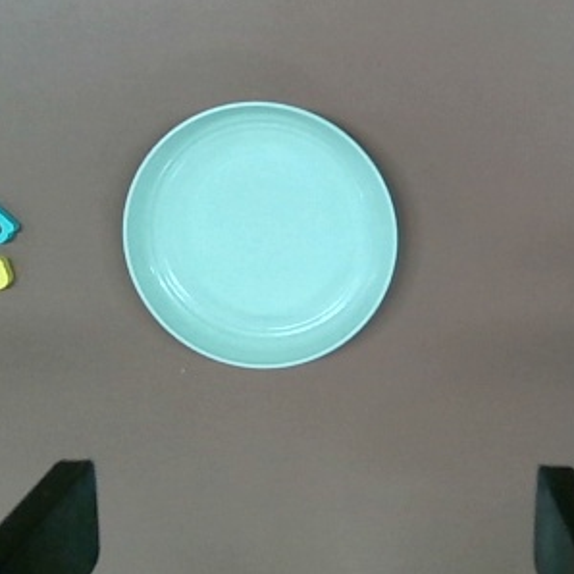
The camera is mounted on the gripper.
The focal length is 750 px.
> Does a 9 centimetres opening suffice to grasp the blue plate across its width? Return a boolean.
False
> what depth is the blue plate at
Reply in plain English.
Close to 55.5 centimetres.
